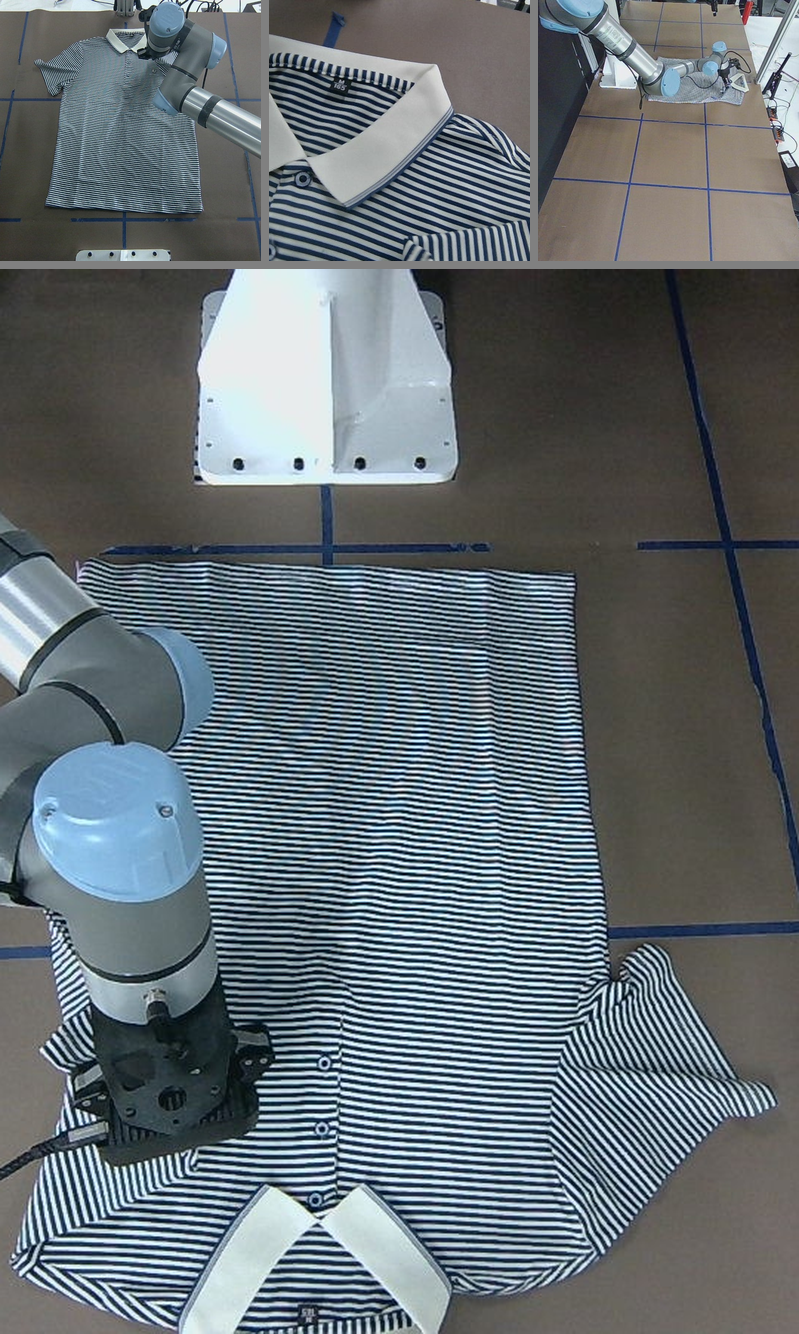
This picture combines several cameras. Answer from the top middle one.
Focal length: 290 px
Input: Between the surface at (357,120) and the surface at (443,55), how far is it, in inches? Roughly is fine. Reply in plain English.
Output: Straight line: 4 inches.
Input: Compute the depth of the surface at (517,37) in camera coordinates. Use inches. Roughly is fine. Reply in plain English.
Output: It's about 11 inches away.
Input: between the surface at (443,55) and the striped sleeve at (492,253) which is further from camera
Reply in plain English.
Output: I'd go with the surface at (443,55).
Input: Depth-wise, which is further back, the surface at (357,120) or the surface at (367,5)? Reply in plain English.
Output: The surface at (367,5) is the more distant one.
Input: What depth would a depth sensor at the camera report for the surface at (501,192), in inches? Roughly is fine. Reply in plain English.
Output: Roughly 8 inches from the viewpoint.
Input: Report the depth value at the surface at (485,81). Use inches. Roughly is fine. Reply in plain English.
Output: Roughly 10 inches.
